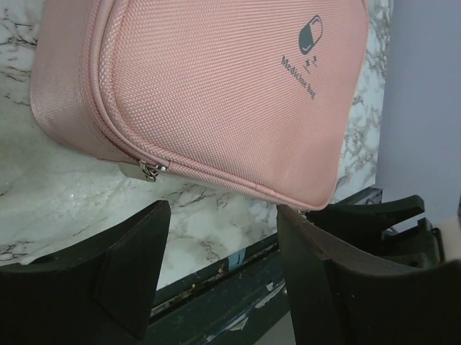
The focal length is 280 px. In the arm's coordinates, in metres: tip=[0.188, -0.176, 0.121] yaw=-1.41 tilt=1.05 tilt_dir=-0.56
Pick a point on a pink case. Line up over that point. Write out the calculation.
Pink case: pixel (227, 93)
Spot straight below the gripper: (119, 185)
Offset right in the picture ≈ 0.013 m
Offset up in the picture ≈ 0.062 m
Picture right, in the arm's axes = (cos(yaw), sin(yaw)) = (cos(-1.41), sin(-1.41)) = (0.160, -0.987)
Picture up, in the arm's axes = (-sin(yaw), cos(yaw)) = (0.987, 0.160)
Move = offset right · picture right + offset up · picture up = 0.013 · (0.160, -0.987) + 0.062 · (0.987, 0.160) = (0.063, -0.003) m
New position = tip + move = (0.188, -0.176) + (0.063, -0.003) = (0.251, -0.179) m
Length of the move = √(0.063² + (-0.003)²) = 0.063 m
Lined up already (within 0.02 m)? 0.063 ≥ 0.02, so no
